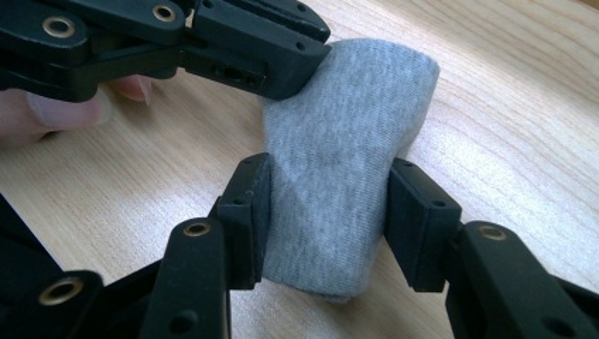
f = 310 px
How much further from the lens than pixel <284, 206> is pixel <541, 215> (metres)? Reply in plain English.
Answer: Pixel <541, 215> is farther from the camera than pixel <284, 206> by 0.025 meters.
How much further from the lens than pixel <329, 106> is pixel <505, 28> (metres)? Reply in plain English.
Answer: Pixel <505, 28> is farther from the camera than pixel <329, 106> by 0.043 meters.
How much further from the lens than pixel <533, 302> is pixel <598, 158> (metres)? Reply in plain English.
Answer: Pixel <598, 158> is farther from the camera than pixel <533, 302> by 0.063 meters.
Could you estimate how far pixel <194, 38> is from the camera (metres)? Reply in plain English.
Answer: Pixel <194, 38> lies at roughly 0.087 meters from the camera.
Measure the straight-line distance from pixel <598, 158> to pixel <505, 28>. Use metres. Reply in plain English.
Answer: The vector from pixel <598, 158> to pixel <505, 28> has a length of 0.061 meters.
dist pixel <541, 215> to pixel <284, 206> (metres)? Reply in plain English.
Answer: The straight-line distance between pixel <541, 215> and pixel <284, 206> is 0.093 meters.
